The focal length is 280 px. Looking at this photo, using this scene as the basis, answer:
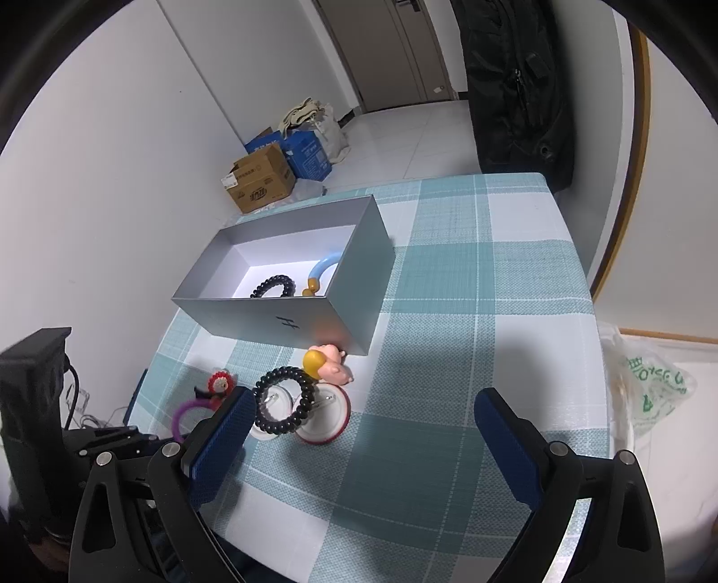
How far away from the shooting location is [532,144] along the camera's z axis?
286mm

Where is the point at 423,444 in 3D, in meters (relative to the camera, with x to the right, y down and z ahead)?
(0.031, 0.073, 0.137)

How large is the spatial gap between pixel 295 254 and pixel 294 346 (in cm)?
10.1

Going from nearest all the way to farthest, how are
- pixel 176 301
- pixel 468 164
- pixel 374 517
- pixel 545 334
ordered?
pixel 374 517 → pixel 545 334 → pixel 176 301 → pixel 468 164

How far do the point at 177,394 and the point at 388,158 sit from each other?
56.04 inches

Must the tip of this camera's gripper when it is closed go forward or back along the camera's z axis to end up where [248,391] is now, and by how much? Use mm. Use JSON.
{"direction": "back", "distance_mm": 31}

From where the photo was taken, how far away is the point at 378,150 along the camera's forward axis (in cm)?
141.2

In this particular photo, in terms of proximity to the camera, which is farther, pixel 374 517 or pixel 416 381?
pixel 416 381

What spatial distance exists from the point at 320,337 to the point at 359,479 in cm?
9.3

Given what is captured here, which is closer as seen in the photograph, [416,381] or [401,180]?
[416,381]

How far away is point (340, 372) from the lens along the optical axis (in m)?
0.167

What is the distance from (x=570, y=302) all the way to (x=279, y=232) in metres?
0.250

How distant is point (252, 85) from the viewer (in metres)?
1.067

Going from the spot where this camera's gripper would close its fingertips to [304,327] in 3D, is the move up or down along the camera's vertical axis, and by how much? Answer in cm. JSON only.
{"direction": "up", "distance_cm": 2.6}

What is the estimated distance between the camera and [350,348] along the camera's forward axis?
18.0 cm

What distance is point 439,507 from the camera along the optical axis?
11.3 cm

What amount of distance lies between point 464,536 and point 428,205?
0.275 m

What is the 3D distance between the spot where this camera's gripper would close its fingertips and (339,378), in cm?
4.3

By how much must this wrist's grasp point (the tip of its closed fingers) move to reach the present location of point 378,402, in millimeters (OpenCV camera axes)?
(6, 19, 32)

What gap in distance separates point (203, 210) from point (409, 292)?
3.913 ft

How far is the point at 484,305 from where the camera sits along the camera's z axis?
0.175 m

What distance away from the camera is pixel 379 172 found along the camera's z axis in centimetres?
122.4

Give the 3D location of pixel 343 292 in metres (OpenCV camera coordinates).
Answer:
(-0.013, -0.010, 0.154)

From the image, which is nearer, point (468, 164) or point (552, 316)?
point (552, 316)

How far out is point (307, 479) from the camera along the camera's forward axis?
144 millimetres

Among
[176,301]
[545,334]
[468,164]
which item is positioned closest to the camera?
[545,334]

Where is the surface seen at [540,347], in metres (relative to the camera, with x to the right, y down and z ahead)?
(0.105, 0.022, 0.143)
